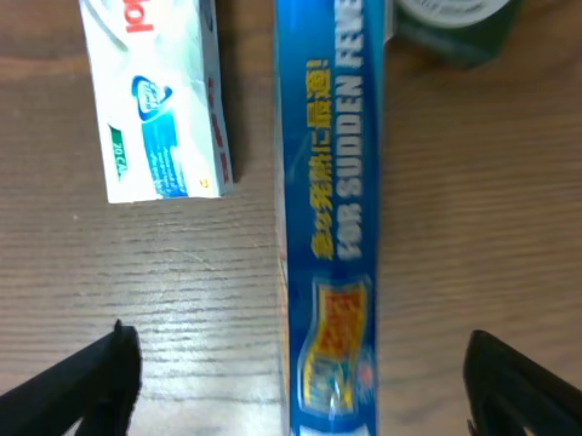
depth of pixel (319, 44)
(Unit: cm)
8.0
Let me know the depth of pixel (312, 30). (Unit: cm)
7.9
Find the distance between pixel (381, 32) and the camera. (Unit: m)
0.082
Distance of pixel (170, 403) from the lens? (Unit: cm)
21.7
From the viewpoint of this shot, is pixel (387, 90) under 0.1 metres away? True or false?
false
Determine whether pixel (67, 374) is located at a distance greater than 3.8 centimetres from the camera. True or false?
true
